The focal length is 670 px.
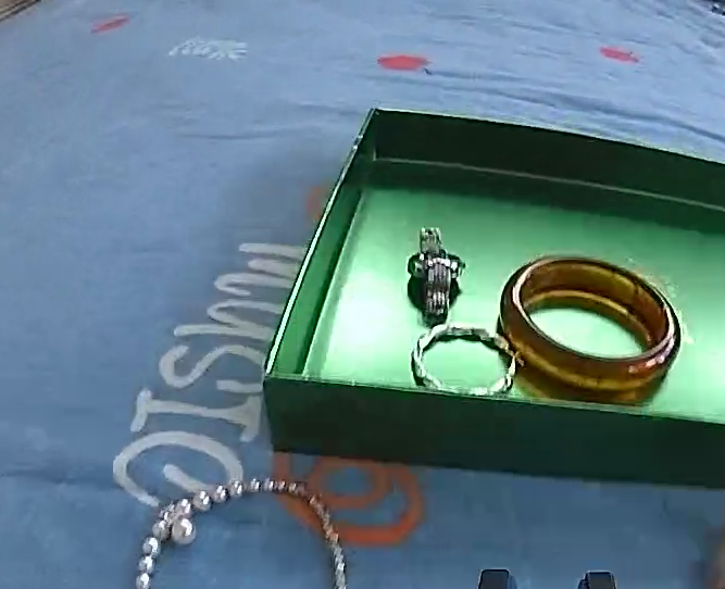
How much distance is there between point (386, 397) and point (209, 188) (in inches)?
8.49

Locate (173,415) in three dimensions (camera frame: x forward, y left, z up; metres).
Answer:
(0.238, 0.071, -0.041)

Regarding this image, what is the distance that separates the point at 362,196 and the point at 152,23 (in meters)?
0.486

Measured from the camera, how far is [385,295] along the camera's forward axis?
0.966 ft

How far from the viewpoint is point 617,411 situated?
0.635ft

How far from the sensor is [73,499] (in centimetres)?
21.1

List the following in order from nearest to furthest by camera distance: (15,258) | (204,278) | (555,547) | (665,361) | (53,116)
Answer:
(555,547)
(665,361)
(204,278)
(15,258)
(53,116)

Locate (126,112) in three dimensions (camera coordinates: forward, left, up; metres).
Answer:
(0.476, 0.184, 0.140)

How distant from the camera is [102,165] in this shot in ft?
1.334

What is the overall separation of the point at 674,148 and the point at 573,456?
0.342 metres

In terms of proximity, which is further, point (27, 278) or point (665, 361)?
point (27, 278)

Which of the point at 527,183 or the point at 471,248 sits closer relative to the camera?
the point at 471,248

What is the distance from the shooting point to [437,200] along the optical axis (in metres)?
0.361

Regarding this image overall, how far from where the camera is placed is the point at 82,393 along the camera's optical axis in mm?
249

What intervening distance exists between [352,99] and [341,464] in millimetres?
325

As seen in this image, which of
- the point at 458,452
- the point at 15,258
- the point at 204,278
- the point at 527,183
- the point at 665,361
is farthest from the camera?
the point at 527,183

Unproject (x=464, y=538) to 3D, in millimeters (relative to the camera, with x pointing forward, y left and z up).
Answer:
(196, -30, -75)

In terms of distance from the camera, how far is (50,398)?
0.816ft

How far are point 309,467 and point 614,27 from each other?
2.367 ft

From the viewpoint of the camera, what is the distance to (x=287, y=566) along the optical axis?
0.191m

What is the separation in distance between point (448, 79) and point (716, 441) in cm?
40.1

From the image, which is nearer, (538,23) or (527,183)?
(527,183)

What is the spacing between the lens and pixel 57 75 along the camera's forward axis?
574mm
